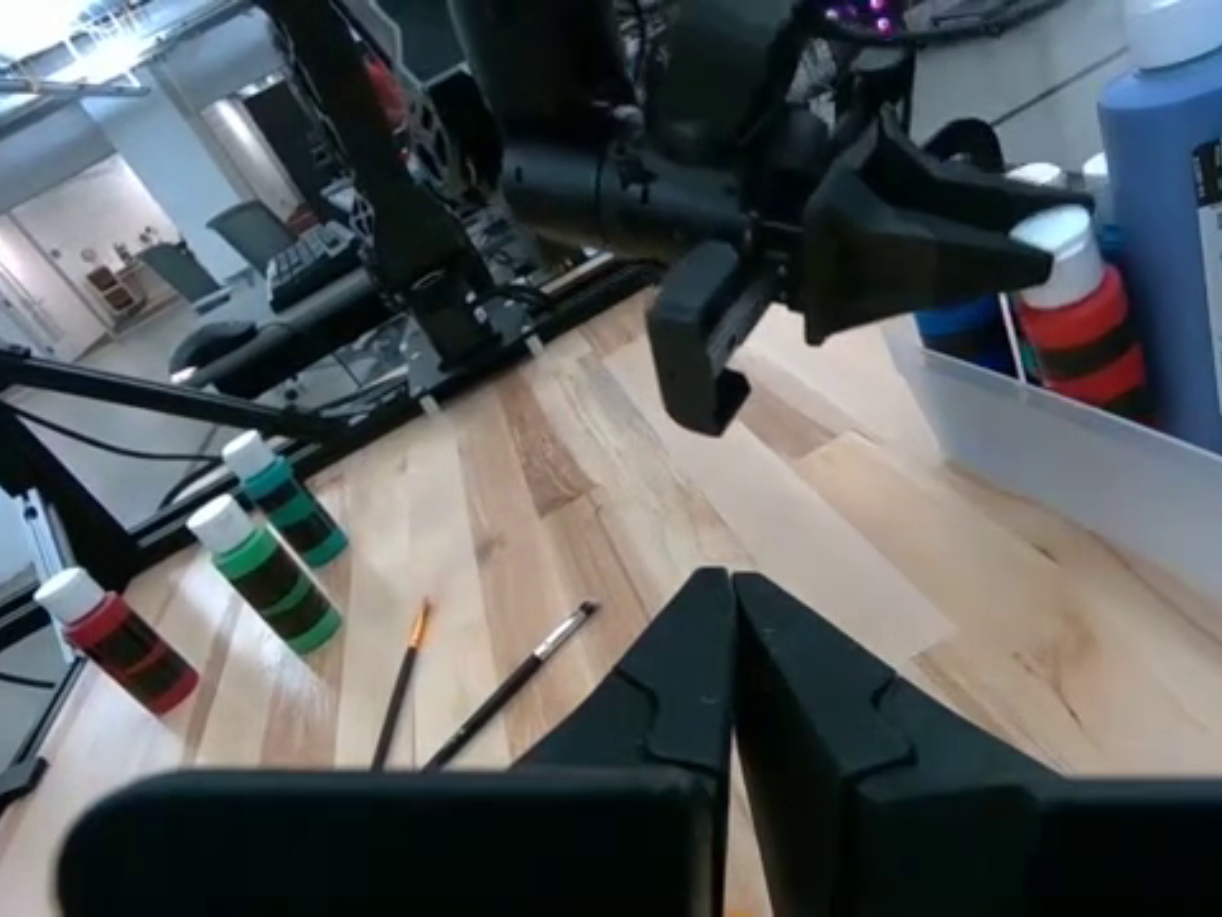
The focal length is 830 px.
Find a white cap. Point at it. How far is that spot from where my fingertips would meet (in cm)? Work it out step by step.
Where the fingertips would meet: pixel (735, 603), depth ≈ 10.9 cm
White cap: pixel (1057, 230), depth ≈ 26.5 cm
Ahead = object depth − fingertip depth = 26.5 − 10.9 = 15.6 cm
Right of the fingertips ≈ 11.9 cm
Down from the fingertips ≈ -9.3 cm
Straight-line distance = √(ahead² + right² + down²) = √(15.6² + 11.9² + (-9.3)²) = 21.7 cm
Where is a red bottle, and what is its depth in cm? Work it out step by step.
Pixel: (108, 632)
Edges: (54, 578), (178, 702)
Span in pixels = √((178 − 54)² + (702 − 578)²) = 175 px
Physical span ≈ 10.1 cm
Depth = focal length × physical span / span in pixels = 830 × 10.1 / 175 = 47.9 cm
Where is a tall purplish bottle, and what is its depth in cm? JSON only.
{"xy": [1182, 105], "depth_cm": 24.3}
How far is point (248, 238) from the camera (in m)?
3.49
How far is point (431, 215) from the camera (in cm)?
67.6
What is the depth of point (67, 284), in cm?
446.5
